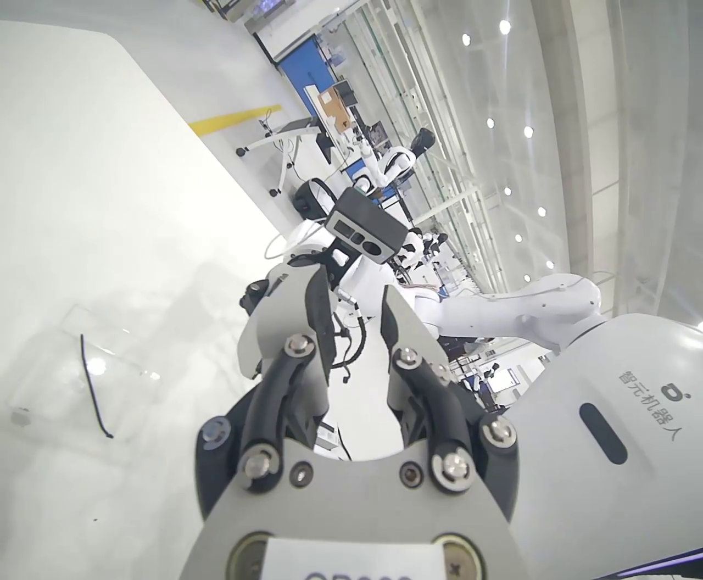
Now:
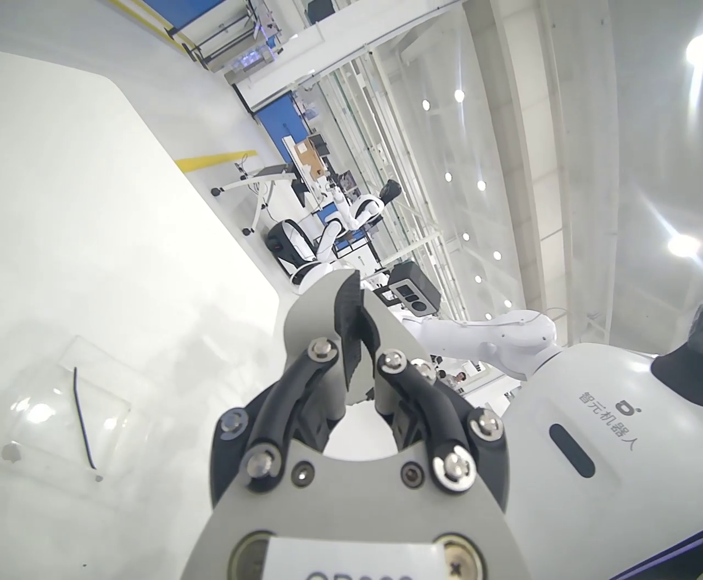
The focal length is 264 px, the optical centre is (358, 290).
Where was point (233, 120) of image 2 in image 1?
[255, 72]
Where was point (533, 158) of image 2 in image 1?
[589, 99]
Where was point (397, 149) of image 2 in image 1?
[432, 93]
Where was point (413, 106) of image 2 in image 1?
[451, 42]
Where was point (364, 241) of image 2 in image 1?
[395, 199]
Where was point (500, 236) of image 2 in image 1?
[546, 190]
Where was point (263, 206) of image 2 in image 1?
[290, 165]
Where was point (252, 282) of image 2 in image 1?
[270, 245]
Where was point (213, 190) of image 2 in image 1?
[238, 150]
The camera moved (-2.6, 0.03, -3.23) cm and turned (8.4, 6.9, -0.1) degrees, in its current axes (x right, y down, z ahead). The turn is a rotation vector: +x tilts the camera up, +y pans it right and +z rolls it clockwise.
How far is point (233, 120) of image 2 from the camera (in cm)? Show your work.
In image 1: (255, 72)
Lens distortion: too large to triangulate
Depth by eye ≈ 407.0 cm
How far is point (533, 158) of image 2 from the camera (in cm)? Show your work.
In image 1: (589, 99)
Lens distortion: too large to triangulate
Depth by eye ≈ 355.2 cm
